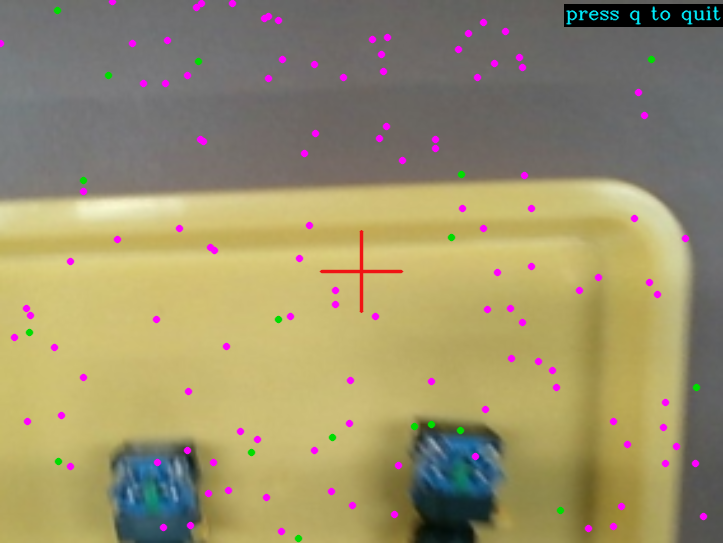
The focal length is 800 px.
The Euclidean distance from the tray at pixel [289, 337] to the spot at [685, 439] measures 7.3 inches.
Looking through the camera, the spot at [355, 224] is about 12.9 inches away.
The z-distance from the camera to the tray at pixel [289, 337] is 13.9 inches.
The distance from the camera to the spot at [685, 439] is 14.4 inches.
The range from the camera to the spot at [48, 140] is 13.3 inches.
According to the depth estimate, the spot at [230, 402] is 13.9 inches from the camera.
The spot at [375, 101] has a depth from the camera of 13.7 inches.
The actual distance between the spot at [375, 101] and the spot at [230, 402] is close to 5.7 inches.
